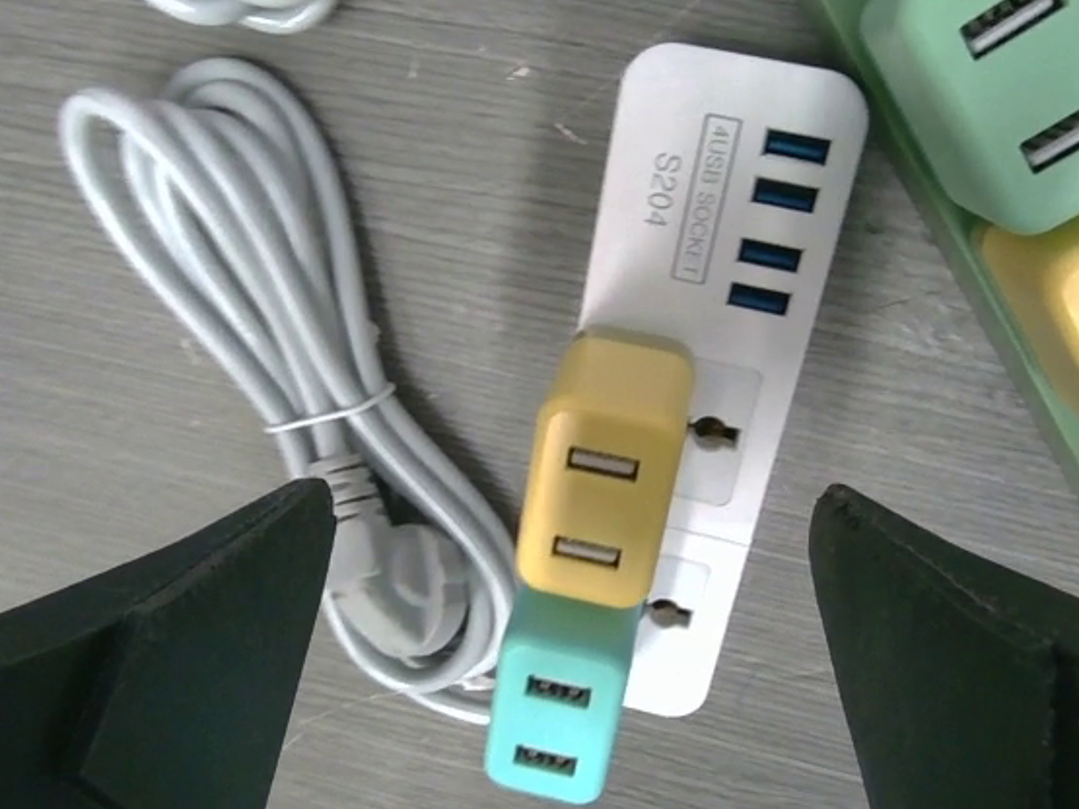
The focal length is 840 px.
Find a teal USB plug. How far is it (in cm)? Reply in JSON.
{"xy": [570, 638], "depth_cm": 16.0}
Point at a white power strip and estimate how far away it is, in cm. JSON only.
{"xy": [737, 144], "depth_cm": 16.3}
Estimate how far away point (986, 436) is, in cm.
20.9
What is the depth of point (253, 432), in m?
0.243
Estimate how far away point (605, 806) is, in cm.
27.3
